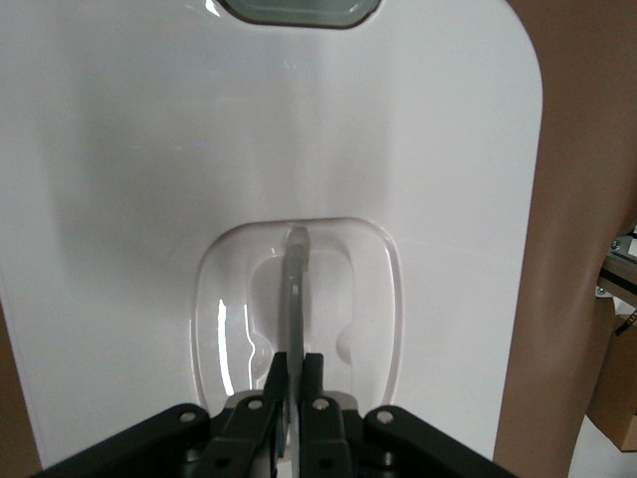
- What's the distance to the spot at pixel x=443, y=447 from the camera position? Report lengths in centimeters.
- As far as I can tell, the spot at pixel x=443, y=447 is 9.7 cm from the camera.
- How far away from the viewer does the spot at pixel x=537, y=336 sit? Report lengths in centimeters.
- Measured from the camera, the spot at pixel x=537, y=336 is 49.4 cm away.
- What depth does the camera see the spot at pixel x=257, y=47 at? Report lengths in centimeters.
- In camera coordinates, the spot at pixel x=257, y=47 has a depth of 17.5 cm.
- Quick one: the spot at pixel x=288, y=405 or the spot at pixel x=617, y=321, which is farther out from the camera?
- Checking the spot at pixel x=617, y=321 against the spot at pixel x=288, y=405, the farther from the camera turns out to be the spot at pixel x=617, y=321.
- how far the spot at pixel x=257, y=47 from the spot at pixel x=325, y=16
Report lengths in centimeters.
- In the real scene, the spot at pixel x=257, y=47 and the spot at pixel x=325, y=16 are separated by 3.4 cm, point to point.
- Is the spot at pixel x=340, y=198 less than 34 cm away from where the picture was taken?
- yep
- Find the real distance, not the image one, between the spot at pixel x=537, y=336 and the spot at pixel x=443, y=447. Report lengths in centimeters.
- The real-world distance between the spot at pixel x=537, y=336 and the spot at pixel x=443, y=447 is approximately 47.3 cm.
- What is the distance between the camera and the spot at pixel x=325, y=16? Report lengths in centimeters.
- The depth of the spot at pixel x=325, y=16 is 17.2 cm.
